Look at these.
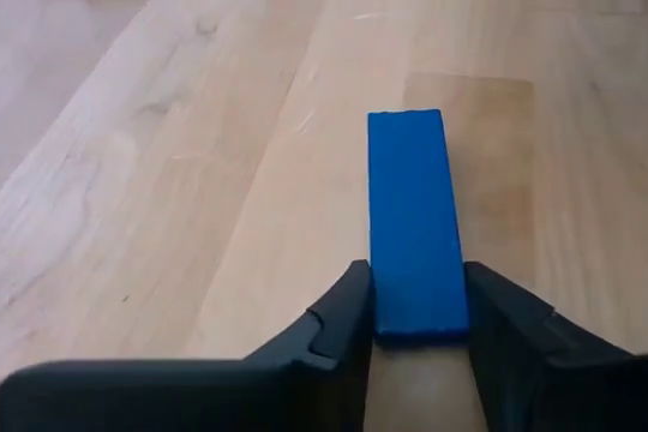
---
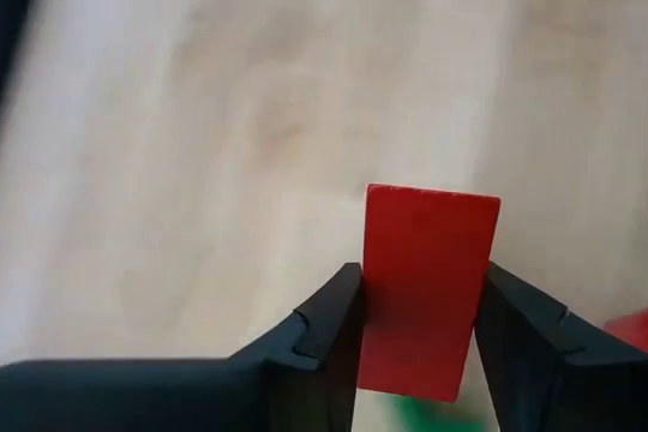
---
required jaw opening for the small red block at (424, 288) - 2.7 cm
